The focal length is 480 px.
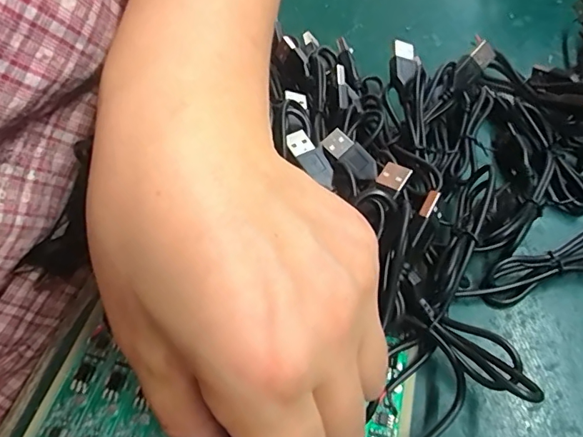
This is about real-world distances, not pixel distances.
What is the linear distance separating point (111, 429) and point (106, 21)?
0.550 ft

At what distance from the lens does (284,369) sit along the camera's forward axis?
121 millimetres

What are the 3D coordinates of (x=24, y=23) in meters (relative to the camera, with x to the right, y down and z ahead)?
(-0.097, -0.071, 0.177)

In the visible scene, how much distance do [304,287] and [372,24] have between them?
271mm

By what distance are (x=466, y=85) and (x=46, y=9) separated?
8.34 inches

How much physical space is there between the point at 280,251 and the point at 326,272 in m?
0.015

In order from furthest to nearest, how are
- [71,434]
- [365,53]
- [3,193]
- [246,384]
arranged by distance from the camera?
[365,53], [3,193], [71,434], [246,384]

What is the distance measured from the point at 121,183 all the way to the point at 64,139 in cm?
12.5

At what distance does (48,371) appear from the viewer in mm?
222

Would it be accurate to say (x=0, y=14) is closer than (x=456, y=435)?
Yes

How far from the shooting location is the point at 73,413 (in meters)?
0.191

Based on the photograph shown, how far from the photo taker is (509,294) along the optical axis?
221 millimetres

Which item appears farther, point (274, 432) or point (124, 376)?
point (124, 376)

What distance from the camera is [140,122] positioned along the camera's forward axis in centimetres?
13.8

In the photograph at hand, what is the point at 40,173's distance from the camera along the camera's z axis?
23.2 centimetres

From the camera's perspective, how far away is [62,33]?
192 millimetres

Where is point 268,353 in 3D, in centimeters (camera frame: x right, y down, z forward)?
(-0.6, 3.4, 12.2)

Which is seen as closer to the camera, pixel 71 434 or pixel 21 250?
pixel 71 434

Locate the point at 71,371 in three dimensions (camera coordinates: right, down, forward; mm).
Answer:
(-91, 63, 200)

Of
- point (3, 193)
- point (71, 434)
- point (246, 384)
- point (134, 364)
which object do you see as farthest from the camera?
point (3, 193)

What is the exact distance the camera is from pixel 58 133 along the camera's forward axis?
23.4cm

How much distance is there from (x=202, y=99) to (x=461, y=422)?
160 millimetres

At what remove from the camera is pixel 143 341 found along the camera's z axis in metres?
0.142
